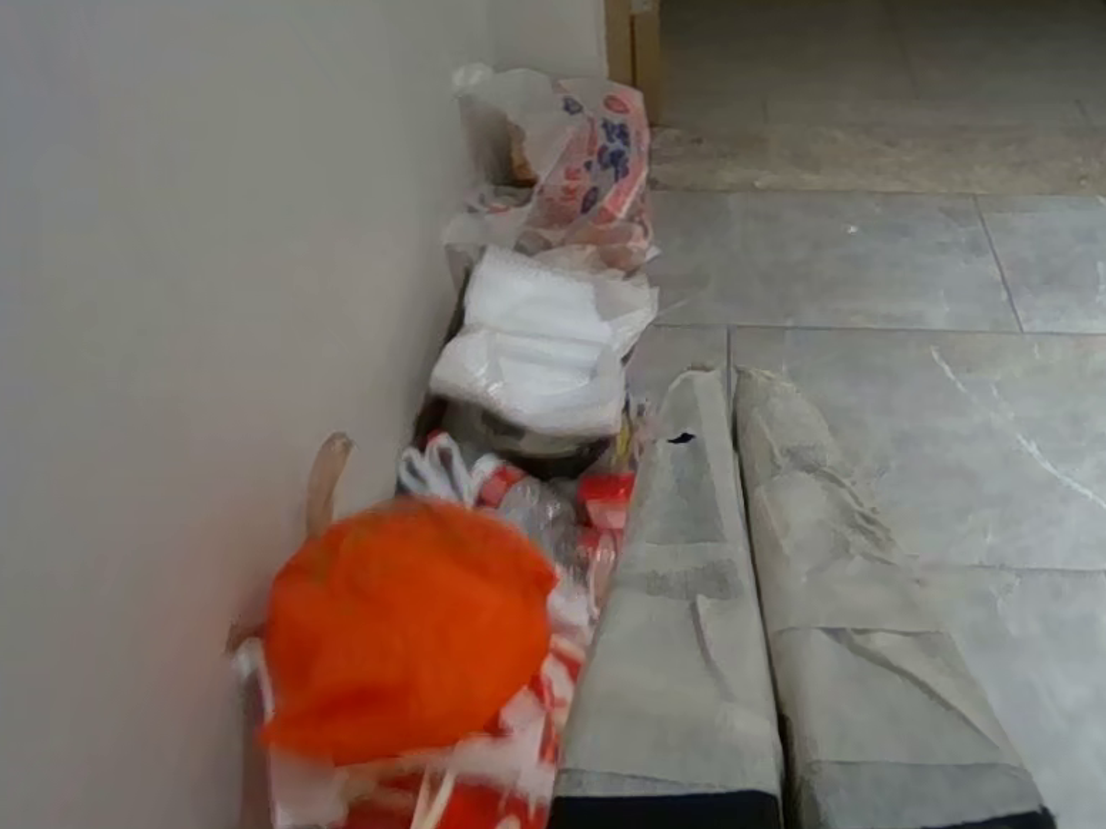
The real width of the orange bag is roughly 19 centimeters.
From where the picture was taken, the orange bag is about 60 centimeters away.
